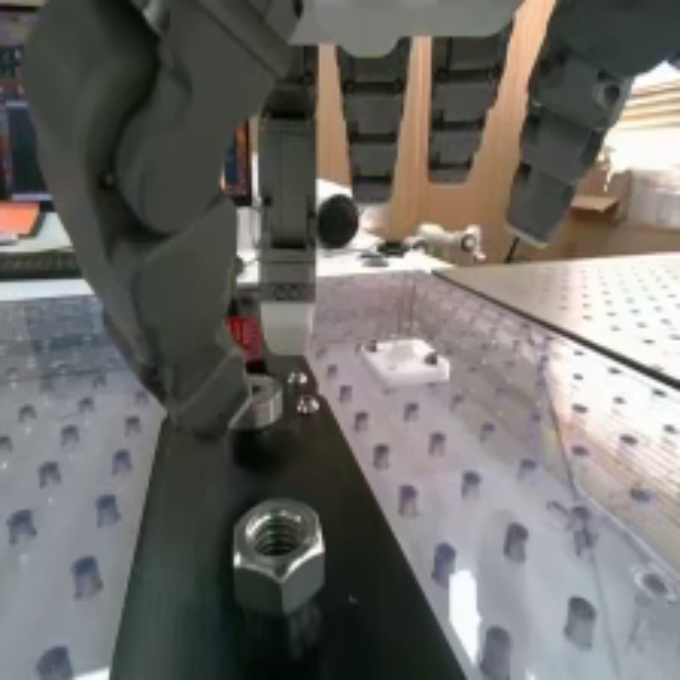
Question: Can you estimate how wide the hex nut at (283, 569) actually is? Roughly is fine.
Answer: 17mm.

